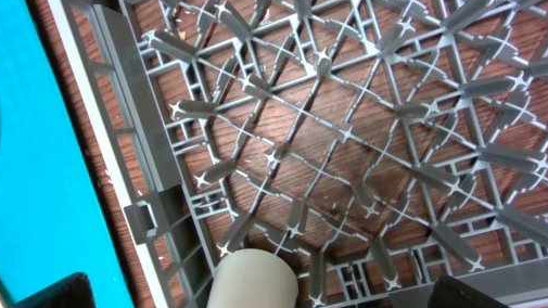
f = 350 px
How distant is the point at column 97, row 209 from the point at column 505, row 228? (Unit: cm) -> 37.1 centimetres
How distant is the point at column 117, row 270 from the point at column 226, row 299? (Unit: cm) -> 15.3 centimetres
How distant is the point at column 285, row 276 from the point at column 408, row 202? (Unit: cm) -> 12.2 centimetres
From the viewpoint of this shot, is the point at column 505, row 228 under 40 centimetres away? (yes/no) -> yes
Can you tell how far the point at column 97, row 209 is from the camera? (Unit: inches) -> 13.6 inches
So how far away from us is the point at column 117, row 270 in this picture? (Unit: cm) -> 34.8 centimetres
